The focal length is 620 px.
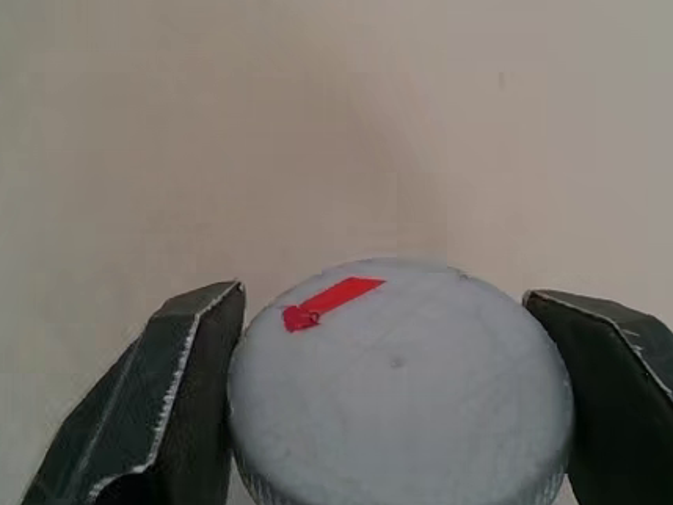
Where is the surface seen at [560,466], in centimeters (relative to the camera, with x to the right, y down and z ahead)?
(2.6, 2.5, 7.2)

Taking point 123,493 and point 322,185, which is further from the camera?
point 322,185

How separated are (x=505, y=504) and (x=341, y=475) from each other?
18mm

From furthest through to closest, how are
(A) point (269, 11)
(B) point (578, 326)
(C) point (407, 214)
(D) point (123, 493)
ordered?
(A) point (269, 11) → (C) point (407, 214) → (B) point (578, 326) → (D) point (123, 493)

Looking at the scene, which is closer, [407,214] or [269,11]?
[407,214]

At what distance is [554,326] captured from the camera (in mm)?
85

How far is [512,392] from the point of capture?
76mm

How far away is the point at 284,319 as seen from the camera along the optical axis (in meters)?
0.086

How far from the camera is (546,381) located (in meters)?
0.078

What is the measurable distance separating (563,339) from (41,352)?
95mm

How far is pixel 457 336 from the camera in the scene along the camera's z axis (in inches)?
3.27

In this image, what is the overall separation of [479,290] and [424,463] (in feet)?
0.095

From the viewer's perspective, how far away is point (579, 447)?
80 mm

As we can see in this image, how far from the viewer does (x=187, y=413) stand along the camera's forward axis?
68 mm

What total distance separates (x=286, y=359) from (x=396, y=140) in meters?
0.085

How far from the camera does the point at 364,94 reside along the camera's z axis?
15.9 cm

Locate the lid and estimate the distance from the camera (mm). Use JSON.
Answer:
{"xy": [402, 408], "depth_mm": 75}

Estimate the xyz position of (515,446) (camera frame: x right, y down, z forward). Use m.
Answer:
(0.021, 0.022, 0.071)
